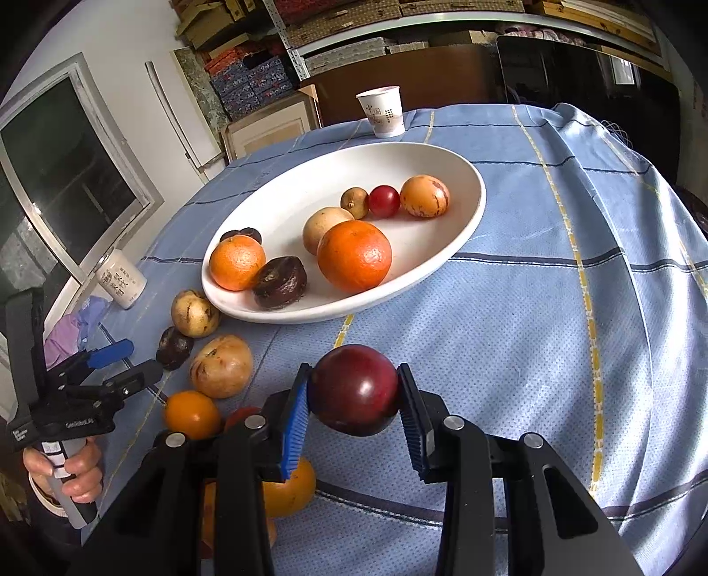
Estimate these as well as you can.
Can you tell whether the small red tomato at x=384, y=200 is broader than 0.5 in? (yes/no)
Yes
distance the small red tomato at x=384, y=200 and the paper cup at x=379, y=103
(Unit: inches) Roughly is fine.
10 in
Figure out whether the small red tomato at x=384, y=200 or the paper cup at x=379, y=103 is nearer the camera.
The small red tomato
